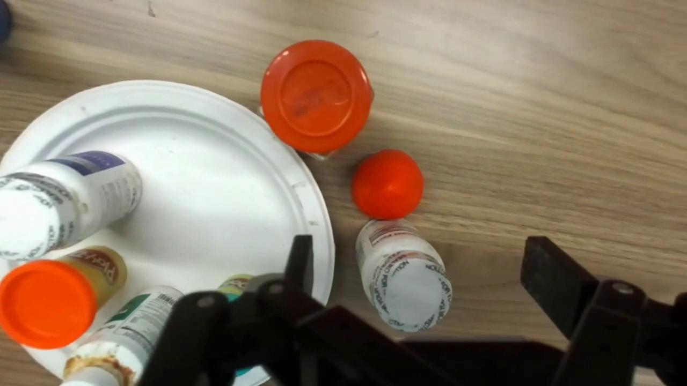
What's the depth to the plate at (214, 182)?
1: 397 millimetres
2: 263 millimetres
2
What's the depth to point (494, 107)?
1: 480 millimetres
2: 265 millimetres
2
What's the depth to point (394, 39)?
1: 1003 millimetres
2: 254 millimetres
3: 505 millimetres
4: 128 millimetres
2
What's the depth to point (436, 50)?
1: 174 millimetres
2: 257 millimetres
2
